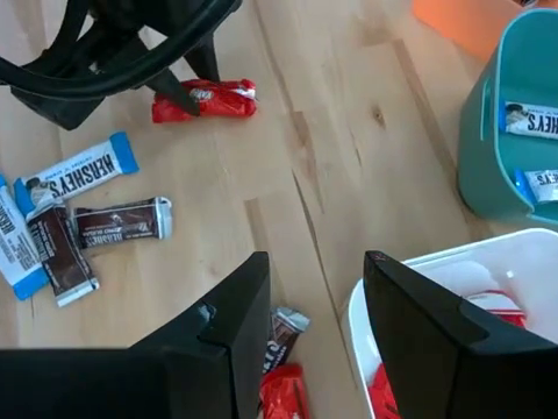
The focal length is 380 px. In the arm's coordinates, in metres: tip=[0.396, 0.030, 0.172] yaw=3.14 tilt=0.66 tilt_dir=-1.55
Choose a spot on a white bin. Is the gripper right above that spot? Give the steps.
White bin: pixel (479, 249)
Going straight down, the gripper lands at: (309, 302)
Gap right in the picture ≈ 0.099 m
Gap up in the picture ≈ 0.026 m
Picture right, in the arm's axes = (cos(yaw), sin(yaw)) = (cos(3.14), sin(3.14)) = (-1.000, 0.002)
Picture up, in the arm's axes = (-sin(yaw), cos(yaw)) = (-0.002, -1.000)
Move = gap right × picture right + gap up × picture up = 0.099 × (-1.000, 0.002) + 0.026 × (-0.002, -1.000) = (-0.099, -0.026) m
New position = tip + move = (0.396, 0.030) + (-0.099, -0.026) = (0.297, 0.004) m
Length of the move = √((-0.099)² + (-0.026)²) = 0.102 m
Lined up (within 0.02 m)? 0.102 ≥ 0.02, so no
